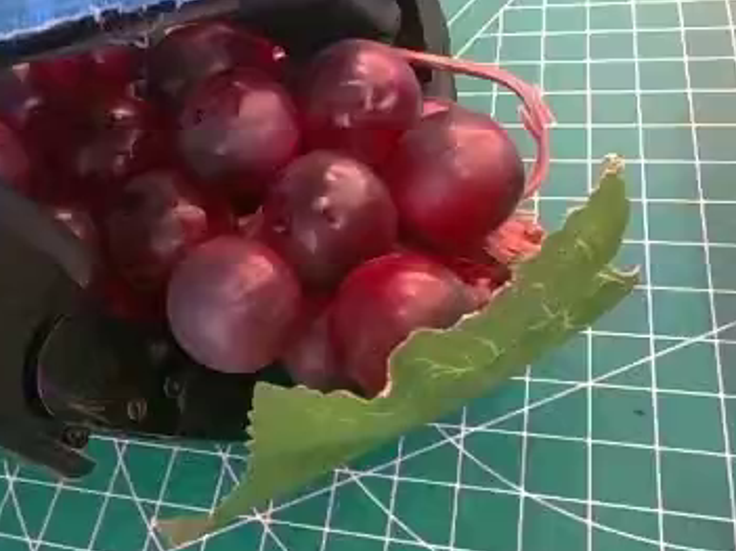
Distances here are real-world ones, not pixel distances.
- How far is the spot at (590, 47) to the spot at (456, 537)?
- 11.3 cm.
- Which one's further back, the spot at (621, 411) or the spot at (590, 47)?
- The spot at (590, 47).
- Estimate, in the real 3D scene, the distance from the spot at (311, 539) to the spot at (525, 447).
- 3.5 cm.
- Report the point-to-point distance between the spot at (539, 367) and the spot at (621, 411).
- 1.4 cm.
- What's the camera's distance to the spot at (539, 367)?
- 13.9 cm.
